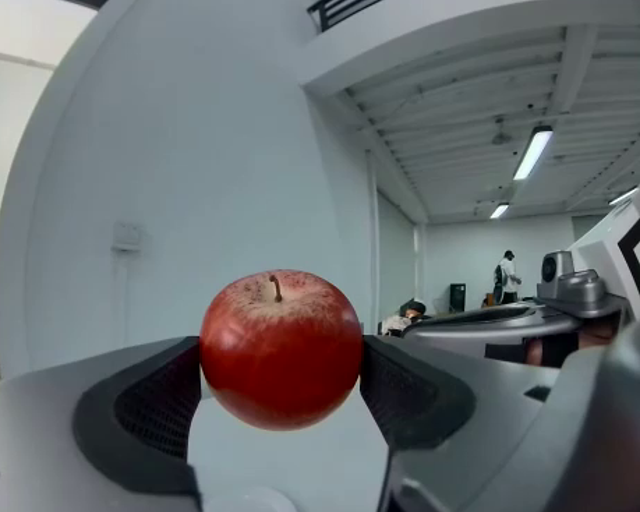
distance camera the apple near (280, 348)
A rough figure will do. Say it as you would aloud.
seven centimetres
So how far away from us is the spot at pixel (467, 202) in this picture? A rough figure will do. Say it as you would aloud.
four hundred twenty-three centimetres
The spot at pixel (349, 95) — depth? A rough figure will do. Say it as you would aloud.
one hundred fifty-one centimetres
